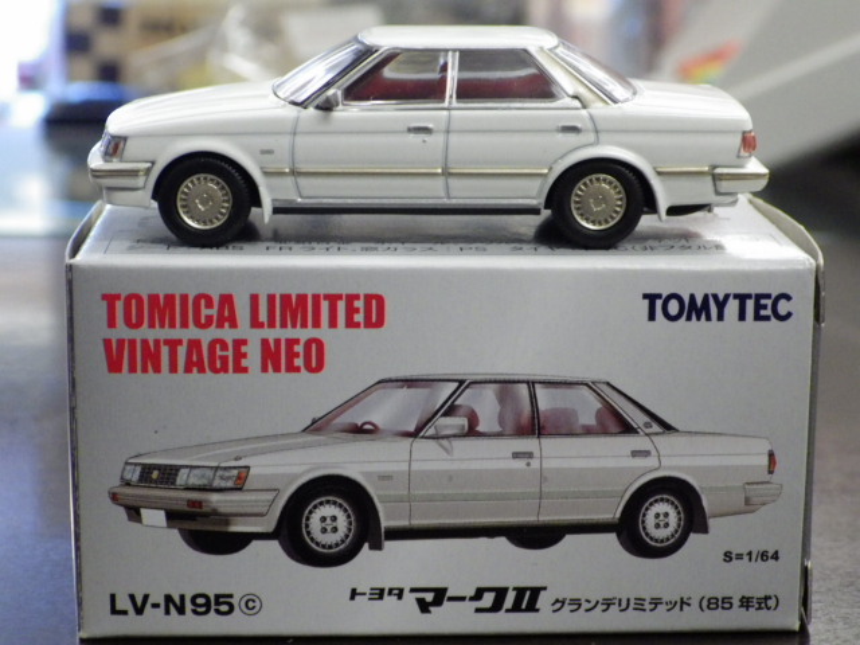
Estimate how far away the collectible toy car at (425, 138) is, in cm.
23.8
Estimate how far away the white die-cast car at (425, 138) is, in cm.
23.8
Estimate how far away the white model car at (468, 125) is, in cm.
23.8
